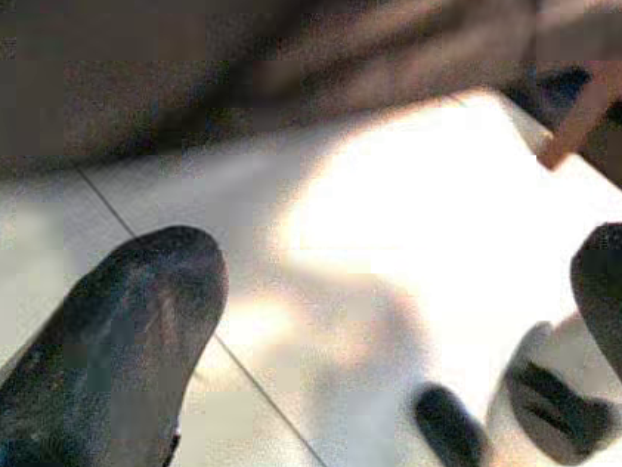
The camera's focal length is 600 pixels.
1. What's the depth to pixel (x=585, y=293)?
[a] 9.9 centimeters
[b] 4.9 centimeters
a
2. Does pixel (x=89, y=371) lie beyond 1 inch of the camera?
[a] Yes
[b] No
a
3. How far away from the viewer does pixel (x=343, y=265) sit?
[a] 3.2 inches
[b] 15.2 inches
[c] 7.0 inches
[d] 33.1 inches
d
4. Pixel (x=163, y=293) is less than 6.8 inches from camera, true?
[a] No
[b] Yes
b
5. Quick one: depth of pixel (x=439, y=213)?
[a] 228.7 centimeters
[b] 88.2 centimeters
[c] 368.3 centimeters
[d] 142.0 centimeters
b
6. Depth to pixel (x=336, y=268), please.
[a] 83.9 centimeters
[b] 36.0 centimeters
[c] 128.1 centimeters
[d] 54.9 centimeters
a
